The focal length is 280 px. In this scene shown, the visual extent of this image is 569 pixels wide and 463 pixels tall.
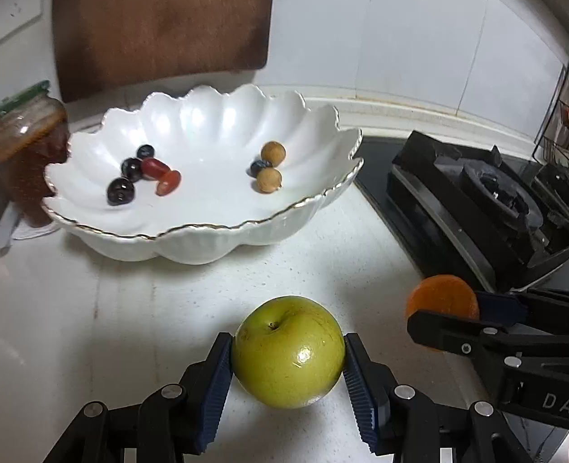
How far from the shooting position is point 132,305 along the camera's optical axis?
17.0 cm

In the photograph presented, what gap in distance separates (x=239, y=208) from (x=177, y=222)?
2.14 inches

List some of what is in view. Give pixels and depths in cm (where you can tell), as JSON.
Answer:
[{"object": "wooden cutting board", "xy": [160, 21]}, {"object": "white scalloped bowl", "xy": [219, 242], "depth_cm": 14.4}, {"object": "green lid", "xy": [28, 98]}, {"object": "green apple", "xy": [289, 353], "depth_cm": 9.0}]

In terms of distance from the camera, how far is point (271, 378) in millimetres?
87

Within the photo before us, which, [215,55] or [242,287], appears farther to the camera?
[215,55]

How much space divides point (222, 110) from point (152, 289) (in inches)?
9.73

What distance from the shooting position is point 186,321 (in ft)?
0.546

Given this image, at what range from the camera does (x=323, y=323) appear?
10.2cm

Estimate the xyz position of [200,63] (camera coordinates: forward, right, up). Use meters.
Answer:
(0.280, -0.099, 0.206)

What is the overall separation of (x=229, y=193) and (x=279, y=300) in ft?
0.523

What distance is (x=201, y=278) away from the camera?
19.2 centimetres

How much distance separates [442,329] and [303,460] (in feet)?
0.329

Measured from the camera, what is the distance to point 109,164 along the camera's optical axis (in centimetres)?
25.1

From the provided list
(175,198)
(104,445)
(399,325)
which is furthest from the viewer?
(175,198)

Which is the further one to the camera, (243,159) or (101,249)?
(243,159)

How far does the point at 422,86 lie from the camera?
408 mm

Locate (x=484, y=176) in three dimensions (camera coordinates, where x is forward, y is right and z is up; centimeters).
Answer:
(26.6, 23.7, 7.5)

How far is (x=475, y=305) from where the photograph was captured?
4.93 inches
